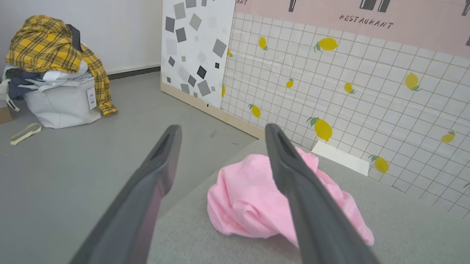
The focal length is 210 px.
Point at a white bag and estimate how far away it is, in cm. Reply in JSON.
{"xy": [60, 105], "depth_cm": 102.6}
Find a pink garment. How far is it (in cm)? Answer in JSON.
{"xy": [248, 211], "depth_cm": 26.4}
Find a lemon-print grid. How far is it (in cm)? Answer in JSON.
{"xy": [389, 121], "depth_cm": 78.3}
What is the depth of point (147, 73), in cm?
194.3
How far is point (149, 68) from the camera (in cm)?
193.0
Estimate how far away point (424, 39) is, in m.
0.658
